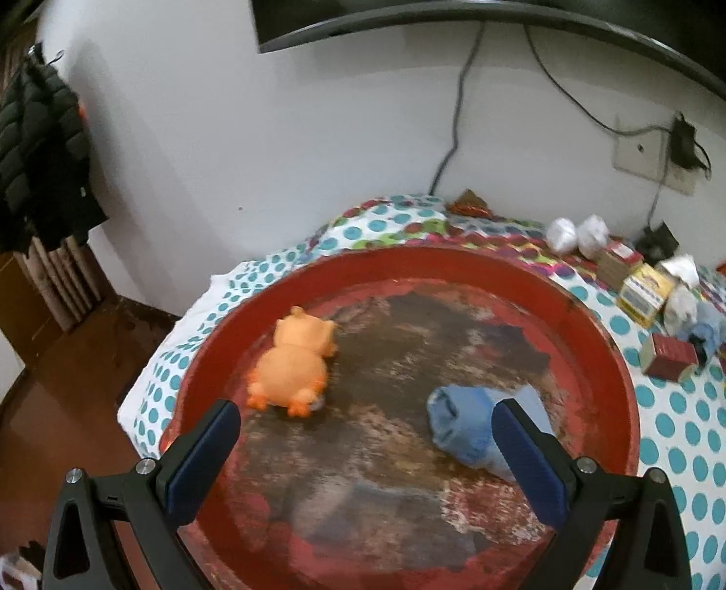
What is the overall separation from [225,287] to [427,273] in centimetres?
51.5

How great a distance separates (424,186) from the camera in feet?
1.540

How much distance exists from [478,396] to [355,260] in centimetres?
19.8

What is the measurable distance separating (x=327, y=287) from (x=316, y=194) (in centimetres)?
31.8

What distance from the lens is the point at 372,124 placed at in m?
0.434

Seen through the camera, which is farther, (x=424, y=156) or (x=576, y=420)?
(x=424, y=156)

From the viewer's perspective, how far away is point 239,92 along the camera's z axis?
0.469m

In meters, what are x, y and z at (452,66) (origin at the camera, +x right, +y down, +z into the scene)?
(0.126, -0.332, 0.327)

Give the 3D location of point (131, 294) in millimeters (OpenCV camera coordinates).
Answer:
(-1423, -31, 1452)

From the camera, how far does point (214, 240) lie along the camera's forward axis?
0.779 meters

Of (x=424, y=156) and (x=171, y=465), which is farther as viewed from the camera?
(x=424, y=156)

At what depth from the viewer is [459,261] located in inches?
11.62

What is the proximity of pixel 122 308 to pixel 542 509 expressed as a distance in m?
1.652

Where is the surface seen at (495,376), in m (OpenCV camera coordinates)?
(0.102, 0.061, 0.209)

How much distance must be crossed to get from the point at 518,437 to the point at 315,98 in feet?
1.778

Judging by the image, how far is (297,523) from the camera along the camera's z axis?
0.454 ft

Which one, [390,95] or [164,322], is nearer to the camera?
[390,95]

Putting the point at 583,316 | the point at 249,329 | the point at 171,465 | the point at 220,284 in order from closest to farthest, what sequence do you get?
the point at 171,465
the point at 583,316
the point at 249,329
the point at 220,284

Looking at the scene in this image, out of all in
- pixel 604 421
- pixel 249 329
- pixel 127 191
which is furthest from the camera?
pixel 127 191

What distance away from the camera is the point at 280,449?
0.598 ft

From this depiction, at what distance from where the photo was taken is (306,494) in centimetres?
15.5

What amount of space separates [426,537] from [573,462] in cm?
11.3

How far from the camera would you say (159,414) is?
352mm
